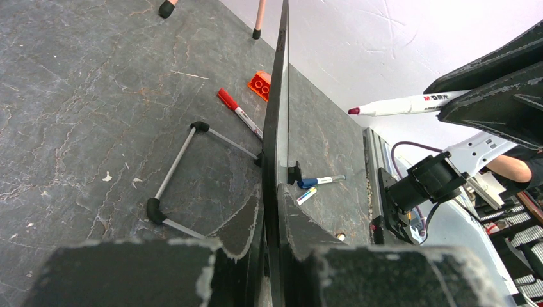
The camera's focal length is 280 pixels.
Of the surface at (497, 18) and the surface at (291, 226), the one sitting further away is the surface at (497, 18).
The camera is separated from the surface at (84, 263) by 3.3cm.
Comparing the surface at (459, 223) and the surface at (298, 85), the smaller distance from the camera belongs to the surface at (298, 85).
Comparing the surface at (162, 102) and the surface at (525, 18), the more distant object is the surface at (525, 18).
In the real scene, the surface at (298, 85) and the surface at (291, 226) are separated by 63.4cm, point to point.
